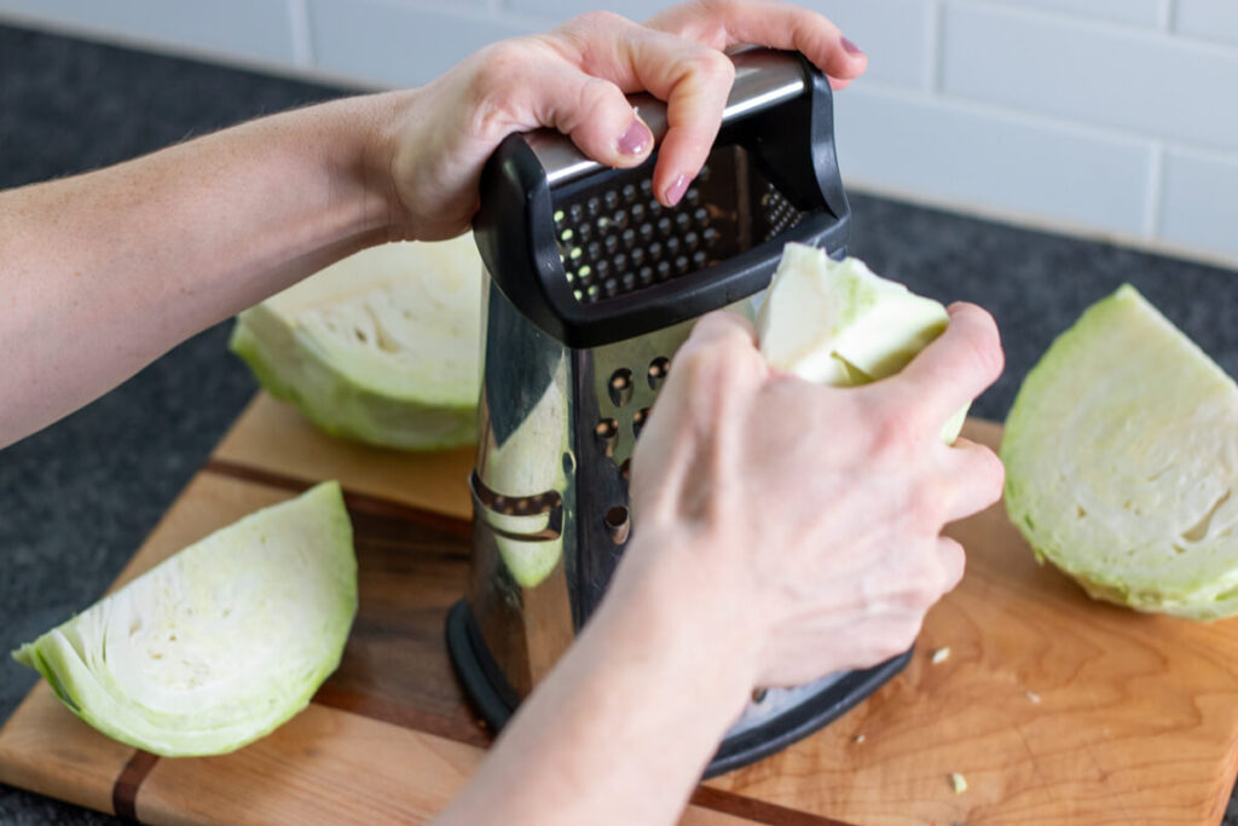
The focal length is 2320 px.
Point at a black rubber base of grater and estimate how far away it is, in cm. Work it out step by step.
Position in the image: (725, 756)
Edge pixels: (458, 670), (881, 685)
Size in the image = √((881 - 458)² + (685 - 670)²) = 423 px
Actual size ≈ 14.4 cm
Distance = focal length × actual size / size in the image = 2320 × 14.4 / 423 = 79.0 cm
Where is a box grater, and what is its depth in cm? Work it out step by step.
Position in the image: (615, 362)
Edge pixels: (497, 728), (734, 55)
Size in the image = √((734 - 497)² + (728 - 55)²) = 714 px
Actual size ≈ 22.8 cm
Distance = focal length × actual size / size in the image = 2320 × 22.8 / 714 = 74.1 cm
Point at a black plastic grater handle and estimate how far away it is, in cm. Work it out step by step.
Position in the image: (684, 295)
Edge pixels: (492, 276), (833, 157)
Size in the image = √((833 - 492)² + (276 - 157)²) = 361 px
Actual size ≈ 11.0 cm
Distance = focal length × actual size / size in the image = 2320 × 11.0 / 361 = 70.7 cm
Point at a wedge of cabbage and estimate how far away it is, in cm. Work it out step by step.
Position in the image: (214, 633)
Edge pixels: (73, 710), (353, 556)
Size in the image = √((353 - 73)² + (710 - 556)²) = 320 px
Actual size ≈ 10.8 cm
Distance = focal length × actual size / size in the image = 2320 × 10.8 / 320 = 78.3 cm
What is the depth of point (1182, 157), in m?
1.015
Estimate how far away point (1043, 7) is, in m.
0.992
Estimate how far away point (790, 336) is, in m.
0.660
